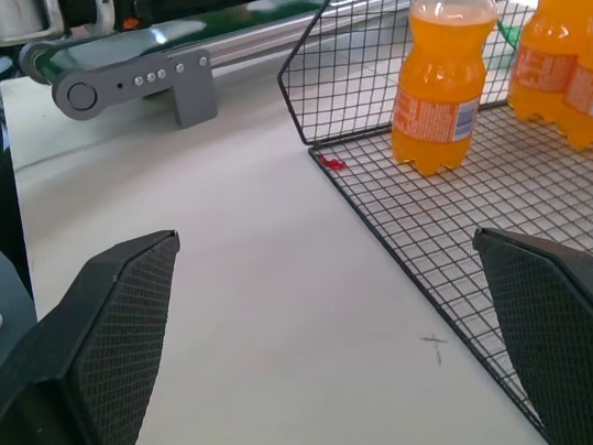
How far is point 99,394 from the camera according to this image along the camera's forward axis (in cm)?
6.0

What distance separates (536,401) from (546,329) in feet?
0.048

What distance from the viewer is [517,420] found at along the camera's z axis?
0.195 m

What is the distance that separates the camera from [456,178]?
338mm

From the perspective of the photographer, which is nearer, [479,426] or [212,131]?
[479,426]

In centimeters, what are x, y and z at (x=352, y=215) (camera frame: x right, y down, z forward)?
(4.0, -0.5, 31.0)

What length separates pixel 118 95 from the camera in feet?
1.181

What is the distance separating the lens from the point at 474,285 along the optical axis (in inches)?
10.09

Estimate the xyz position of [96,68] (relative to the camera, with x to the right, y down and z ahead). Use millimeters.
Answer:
(-161, -124, 344)

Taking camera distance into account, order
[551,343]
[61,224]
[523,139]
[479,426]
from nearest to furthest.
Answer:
1. [551,343]
2. [479,426]
3. [61,224]
4. [523,139]

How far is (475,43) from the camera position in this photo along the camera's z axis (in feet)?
0.925

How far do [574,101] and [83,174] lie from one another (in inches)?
16.06

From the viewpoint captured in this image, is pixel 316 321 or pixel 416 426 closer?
pixel 416 426

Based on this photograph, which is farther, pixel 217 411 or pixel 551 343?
pixel 217 411

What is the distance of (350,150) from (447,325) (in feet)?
0.610

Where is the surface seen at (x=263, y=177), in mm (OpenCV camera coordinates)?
(-26, -36, 348)

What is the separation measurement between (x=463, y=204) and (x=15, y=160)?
0.384 meters

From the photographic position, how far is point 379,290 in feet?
0.841

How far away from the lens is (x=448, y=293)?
0.829 ft

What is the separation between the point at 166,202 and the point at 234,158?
0.245ft

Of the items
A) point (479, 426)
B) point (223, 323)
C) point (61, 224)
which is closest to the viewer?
point (479, 426)

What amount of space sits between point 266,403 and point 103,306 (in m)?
0.158

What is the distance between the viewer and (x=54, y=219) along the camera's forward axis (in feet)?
1.045
